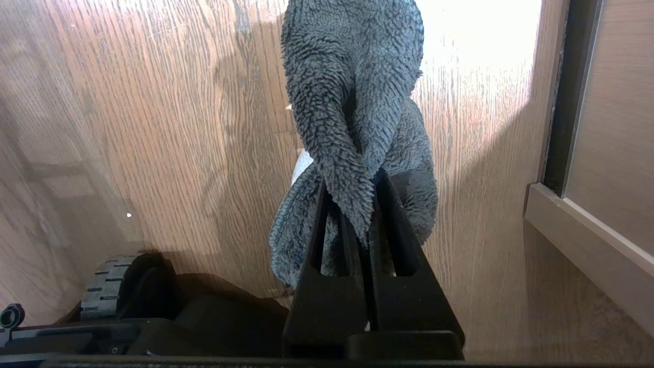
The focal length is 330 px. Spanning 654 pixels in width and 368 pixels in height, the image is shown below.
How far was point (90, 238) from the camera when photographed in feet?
1.774

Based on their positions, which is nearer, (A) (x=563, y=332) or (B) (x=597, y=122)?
(B) (x=597, y=122)

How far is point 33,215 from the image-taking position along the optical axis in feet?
1.721

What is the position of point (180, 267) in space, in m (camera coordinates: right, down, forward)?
(-0.254, 0.136, 0.560)

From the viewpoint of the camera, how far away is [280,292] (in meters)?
0.581

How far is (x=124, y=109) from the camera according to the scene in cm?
45.4

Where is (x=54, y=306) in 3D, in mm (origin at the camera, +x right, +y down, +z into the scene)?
(-505, 219, 599)

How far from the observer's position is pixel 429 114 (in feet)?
1.517

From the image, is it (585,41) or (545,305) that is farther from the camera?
(545,305)

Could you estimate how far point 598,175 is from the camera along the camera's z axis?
15.84 inches

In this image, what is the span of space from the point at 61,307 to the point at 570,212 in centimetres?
85.0

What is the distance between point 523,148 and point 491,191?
77mm

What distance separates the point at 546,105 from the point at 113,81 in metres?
0.596

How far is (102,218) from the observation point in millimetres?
525

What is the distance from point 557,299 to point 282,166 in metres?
0.527

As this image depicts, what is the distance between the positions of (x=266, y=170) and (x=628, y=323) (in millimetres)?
693

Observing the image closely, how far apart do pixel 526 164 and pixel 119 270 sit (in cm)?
61.0

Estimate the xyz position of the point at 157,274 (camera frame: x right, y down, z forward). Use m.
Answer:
(-0.274, 0.138, 0.520)

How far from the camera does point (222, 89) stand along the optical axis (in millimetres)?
442

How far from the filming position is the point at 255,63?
1.403 ft

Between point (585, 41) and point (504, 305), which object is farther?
point (504, 305)
